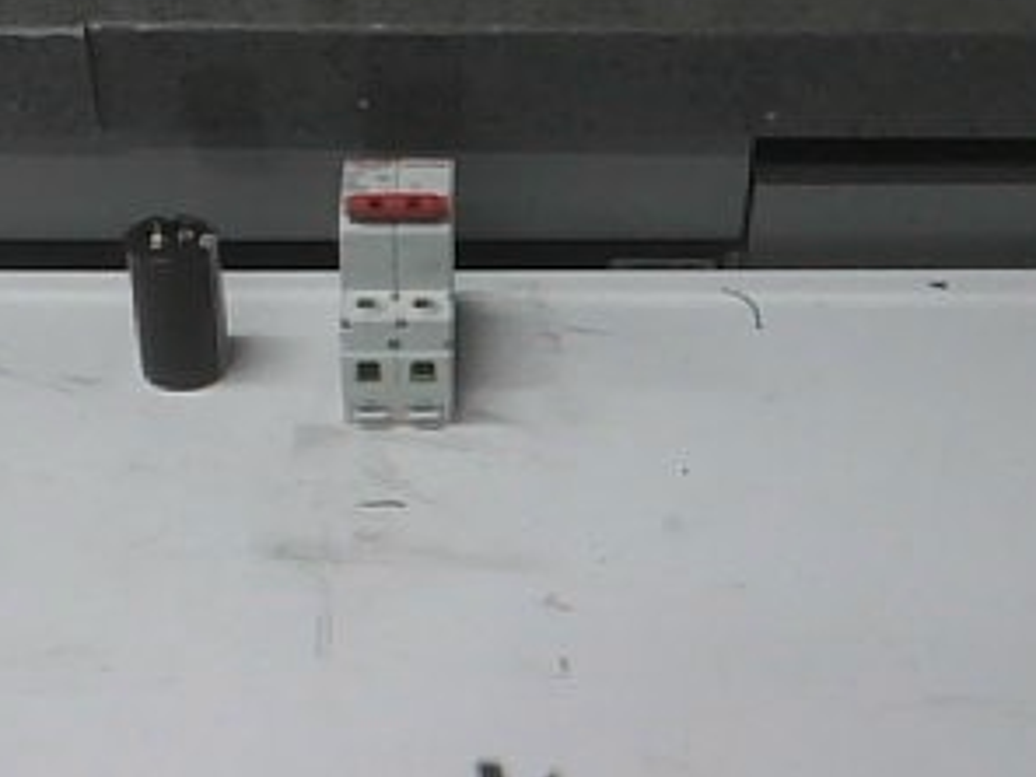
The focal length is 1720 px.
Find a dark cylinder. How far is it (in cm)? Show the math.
Position in the image: (173, 250)
Edges: (169, 220), (187, 390)
Size in the image = √((187 - 169)² + (390 - 220)²) = 171 px
Physical size ≈ 5.7 cm
Distance from the camera = focal length · physical size / size in the image = 1720 · 5.7 / 171 = 57.3 cm
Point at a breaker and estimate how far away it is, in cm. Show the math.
Position in the image: (400, 204)
Edges: (394, 158), (399, 420)
Size in the image = √((399 - 394)² + (420 - 158)²) = 262 px
Physical size ≈ 8.3 cm
Distance from the camera = focal length · physical size / size in the image = 1720 · 8.3 / 262 = 54.5 cm
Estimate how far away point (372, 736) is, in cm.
45.0
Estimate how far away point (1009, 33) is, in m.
0.562
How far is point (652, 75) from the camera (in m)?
0.574
